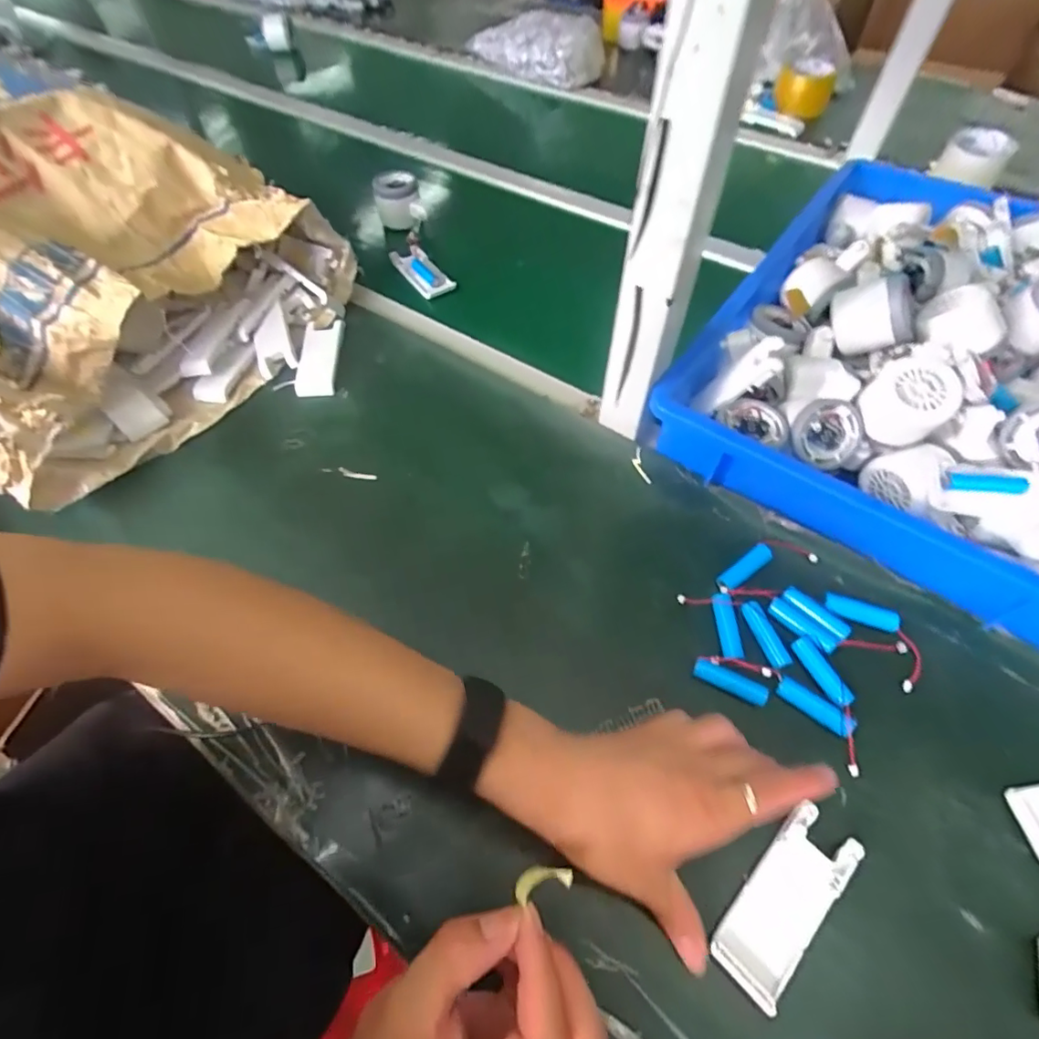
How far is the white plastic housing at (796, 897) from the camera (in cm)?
30.5
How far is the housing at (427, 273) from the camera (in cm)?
68.0
